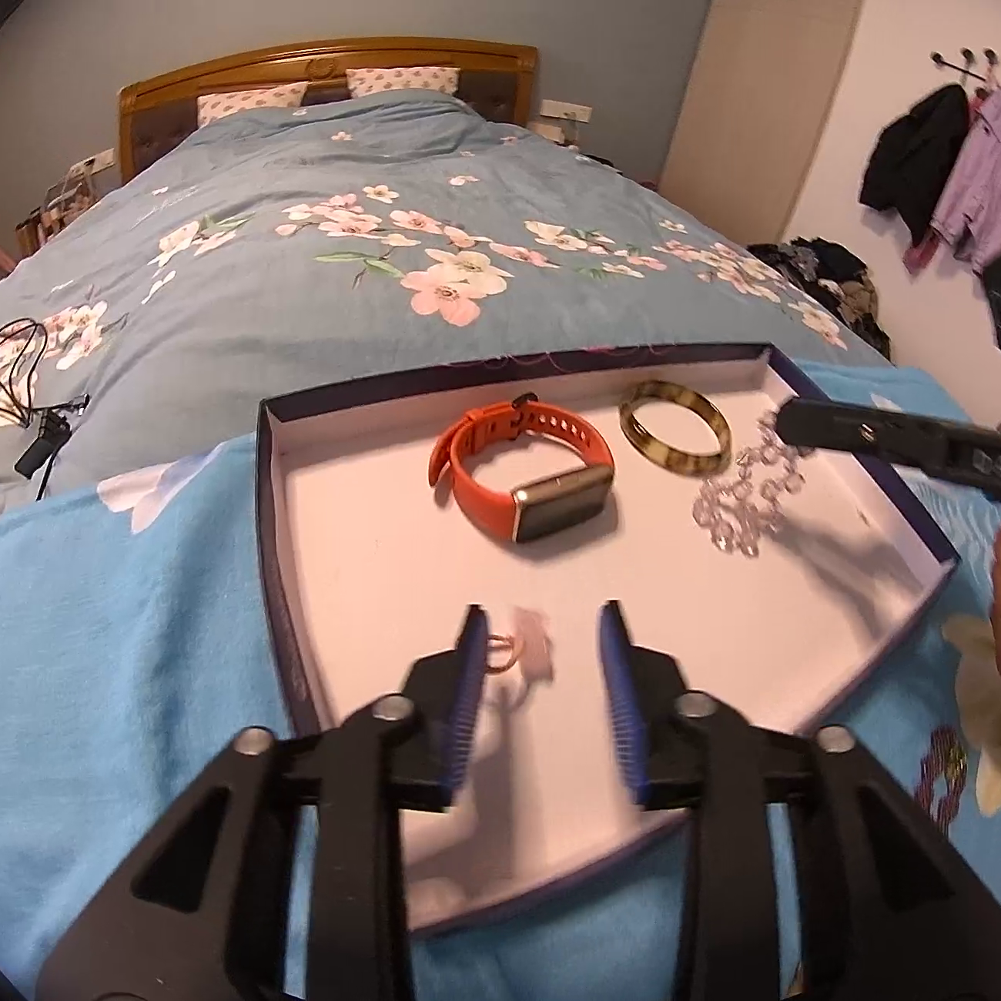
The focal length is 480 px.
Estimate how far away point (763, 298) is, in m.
0.669
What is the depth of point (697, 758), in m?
0.067
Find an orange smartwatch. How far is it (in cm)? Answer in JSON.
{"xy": [538, 509], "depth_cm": 16.6}
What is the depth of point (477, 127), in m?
1.271
